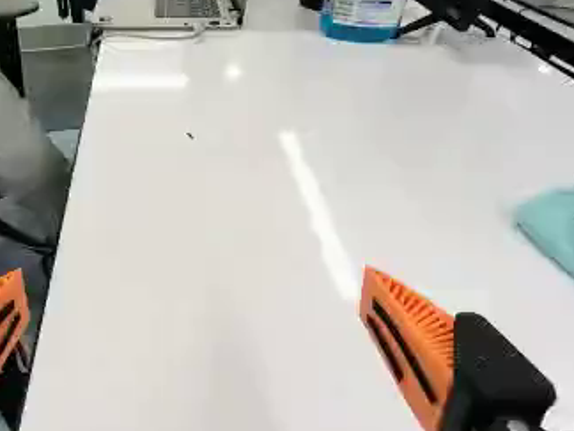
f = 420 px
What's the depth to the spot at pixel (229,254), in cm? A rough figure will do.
Approximately 30 cm.
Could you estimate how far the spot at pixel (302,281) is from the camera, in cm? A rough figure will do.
Approximately 30 cm.
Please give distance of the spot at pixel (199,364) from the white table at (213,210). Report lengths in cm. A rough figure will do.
Approximately 13 cm.
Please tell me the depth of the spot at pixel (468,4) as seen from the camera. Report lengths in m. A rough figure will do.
Approximately 0.57 m.
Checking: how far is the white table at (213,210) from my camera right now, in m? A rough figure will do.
Approximately 0.33 m.
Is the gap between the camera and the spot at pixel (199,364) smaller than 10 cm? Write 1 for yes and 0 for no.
0
